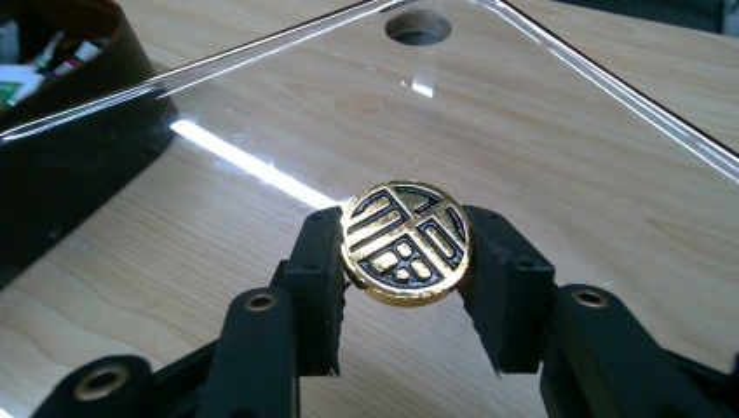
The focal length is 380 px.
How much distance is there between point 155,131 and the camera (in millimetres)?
209

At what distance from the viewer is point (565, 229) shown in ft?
0.588

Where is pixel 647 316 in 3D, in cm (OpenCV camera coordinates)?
(11.4, 4.4, 15.4)

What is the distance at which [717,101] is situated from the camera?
226mm

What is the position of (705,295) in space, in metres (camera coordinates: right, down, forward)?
(0.141, 0.036, 0.158)

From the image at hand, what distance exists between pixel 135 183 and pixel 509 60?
246mm

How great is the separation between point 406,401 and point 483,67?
21.2cm

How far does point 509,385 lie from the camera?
14.1 centimetres

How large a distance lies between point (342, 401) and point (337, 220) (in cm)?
8.2

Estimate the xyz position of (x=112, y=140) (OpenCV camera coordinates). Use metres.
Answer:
(-0.127, -0.034, 0.187)

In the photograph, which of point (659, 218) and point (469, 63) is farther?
point (469, 63)

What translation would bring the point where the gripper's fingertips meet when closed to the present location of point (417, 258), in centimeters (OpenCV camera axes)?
(0.2, 0.5, -2.4)

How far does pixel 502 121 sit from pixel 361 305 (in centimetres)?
13.9

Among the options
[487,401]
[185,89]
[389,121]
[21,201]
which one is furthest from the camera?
[185,89]

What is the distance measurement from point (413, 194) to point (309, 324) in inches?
1.71

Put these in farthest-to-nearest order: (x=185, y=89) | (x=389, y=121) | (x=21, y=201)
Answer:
1. (x=185, y=89)
2. (x=389, y=121)
3. (x=21, y=201)

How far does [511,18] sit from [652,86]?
11.0 cm

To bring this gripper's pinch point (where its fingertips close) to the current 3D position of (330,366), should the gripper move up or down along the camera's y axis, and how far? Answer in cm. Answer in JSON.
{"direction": "down", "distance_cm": 2.5}

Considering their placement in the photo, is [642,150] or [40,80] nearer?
[40,80]

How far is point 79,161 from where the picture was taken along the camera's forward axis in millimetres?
176

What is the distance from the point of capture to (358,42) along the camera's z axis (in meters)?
0.276

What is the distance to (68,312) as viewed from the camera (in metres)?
0.164

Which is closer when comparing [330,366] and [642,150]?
[330,366]

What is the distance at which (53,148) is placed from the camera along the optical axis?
16.4cm

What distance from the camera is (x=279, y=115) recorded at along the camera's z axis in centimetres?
23.3

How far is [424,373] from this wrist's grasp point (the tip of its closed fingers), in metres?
0.067

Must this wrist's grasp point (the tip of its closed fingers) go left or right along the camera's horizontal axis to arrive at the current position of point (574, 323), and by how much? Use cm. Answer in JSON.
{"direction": "right", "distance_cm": 2.4}
